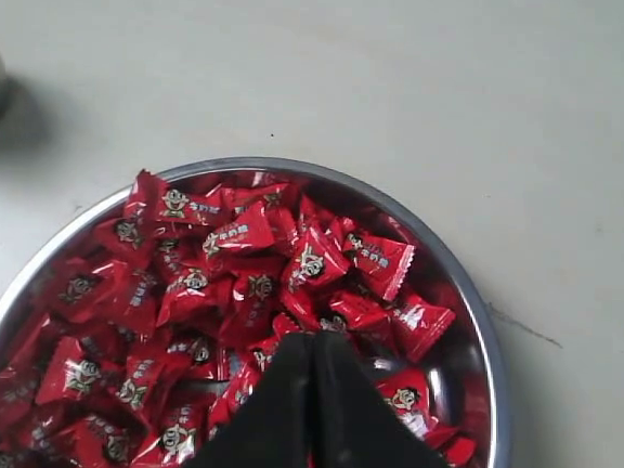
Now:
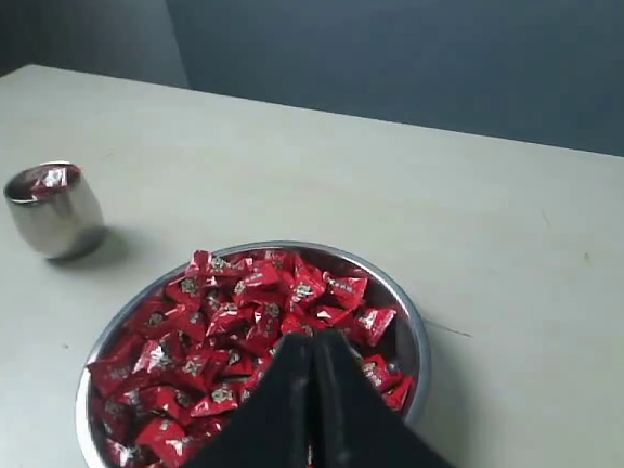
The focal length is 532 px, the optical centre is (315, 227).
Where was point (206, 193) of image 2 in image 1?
[167, 28]
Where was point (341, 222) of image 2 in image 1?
[374, 107]
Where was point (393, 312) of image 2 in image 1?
[451, 314]
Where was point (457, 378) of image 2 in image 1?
[534, 420]
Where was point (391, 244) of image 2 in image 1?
[448, 158]
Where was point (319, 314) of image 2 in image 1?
[334, 306]
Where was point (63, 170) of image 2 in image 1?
out of view
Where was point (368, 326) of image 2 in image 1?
[409, 330]
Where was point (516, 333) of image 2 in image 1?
out of view
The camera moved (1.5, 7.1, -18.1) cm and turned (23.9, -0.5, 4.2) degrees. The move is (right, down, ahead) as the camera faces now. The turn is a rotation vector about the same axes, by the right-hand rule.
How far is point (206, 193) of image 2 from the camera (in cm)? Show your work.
Same point in image 1: (167, 28)
Lens distortion: small
Corrected for the turn = (167, 28) rotated by (-23.9, 0.5, -4.2) degrees = (175, 269)
Shift in y = 269 - 193 = 76 px
Pixels from centre = 269 - 227 = 42 px
Depth = (focal length * move down - pixels from centre * move ahead) / shift = (532 * 7.1 - 42 * (-18.1)) / 76 = (3777.2 - (-760.2)) / 76 = 4537.4 / 76 = 59.7 cm
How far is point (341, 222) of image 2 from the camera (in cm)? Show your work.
Same point in image 1: (374, 107)
Lens distortion: small
Corrected for the turn = (374, 107) rotated by (-23.9, 0.5, -4.2) degrees = (378, 328)
Shift in y = 328 - 222 = 106 px
Pixels from centre = 328 - 227 = 101 px
Depth = (focal length * move down - pixels from centre * move ahead) / shift = (532 * 7.1 - 101 * (-18.1)) / 106 = (3777.2 - (-1828.1)) / 106 = 5605.3 / 106 = 52.9 cm
